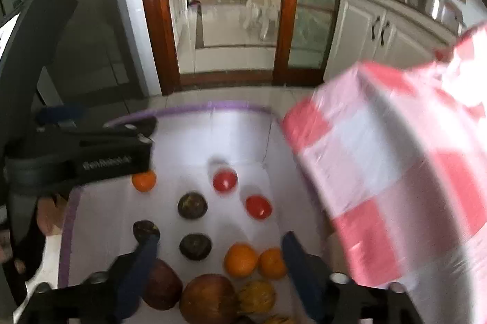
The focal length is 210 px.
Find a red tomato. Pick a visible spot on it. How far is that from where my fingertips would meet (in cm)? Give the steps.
Where the fingertips would meet: at (221, 240), depth ≈ 12.9 cm
Red tomato: at (260, 209), depth ≈ 28.9 cm
Forward = object depth - fingertip depth = 28.9 - 12.9 = 16.0 cm
Right of the fingertips ≈ 5.4 cm
Down from the fingertips ≈ 0.1 cm
Distance = √(forward² + right² + down²) = √(16.0² + 5.4² + 0.1²) = 16.9 cm
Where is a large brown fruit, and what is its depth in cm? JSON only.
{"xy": [210, 299], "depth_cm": 19.5}
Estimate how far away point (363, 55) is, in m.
0.734
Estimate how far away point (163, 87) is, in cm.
125.6
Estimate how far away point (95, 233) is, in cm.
23.4
